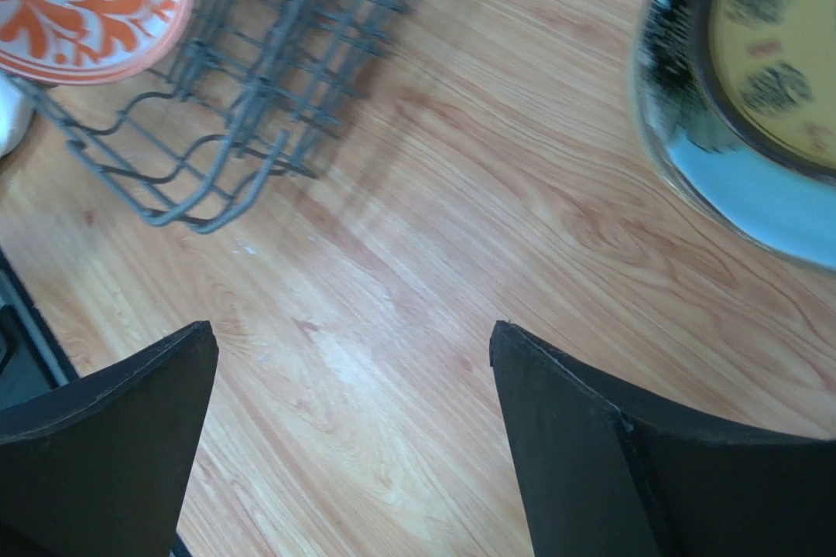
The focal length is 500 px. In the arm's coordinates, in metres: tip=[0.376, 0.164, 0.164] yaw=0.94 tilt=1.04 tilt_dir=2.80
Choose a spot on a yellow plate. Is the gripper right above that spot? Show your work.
Yellow plate: at (774, 49)
Spot straight below the gripper: (473, 326)
Offset right in the picture ≈ 0.137 m
Offset up in the picture ≈ 0.116 m
Picture right, in the arm's axes = (cos(yaw), sin(yaw)) = (cos(0.94), sin(0.94)) = (0.590, 0.808)
Picture up, in the arm's axes = (-sin(yaw), cos(yaw)) = (-0.808, 0.590)
Move = offset right * picture right + offset up * picture up = 0.137 * (0.590, 0.808) + 0.116 * (-0.808, 0.590) = (-0.013, 0.179) m
Goal = tip + move = (0.376, 0.164) + (-0.013, 0.179) = (0.363, 0.343) m
Distance to move = sqrt((-0.013)^2 + 0.179^2) = 0.179 m
Lined up (within 0.02 m)? 0.179 >= 0.02, so no
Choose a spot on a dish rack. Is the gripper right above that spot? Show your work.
Dish rack: at (262, 66)
Spot straight below the gripper: (473, 326)
Offset right in the picture ≈ -0.151 m
Offset up in the picture ≈ 0.192 m
Picture right, in the arm's axes = (cos(yaw), sin(yaw)) = (cos(0.94), sin(0.94)) = (0.590, 0.808)
Picture up, in the arm's axes = (-sin(yaw), cos(yaw)) = (-0.808, 0.590)
Move = offset right * picture right + offset up * picture up = -0.151 * (0.590, 0.808) + 0.192 * (-0.808, 0.590) = (-0.244, -0.009) m
Goal = tip + move = (0.376, 0.164) + (-0.244, -0.009) = (0.132, 0.155) m
Distance to move = sqrt((-0.244)^2 + (-0.009)^2) = 0.244 m
Lined up (within 0.02 m)? 0.244 >= 0.02, so no
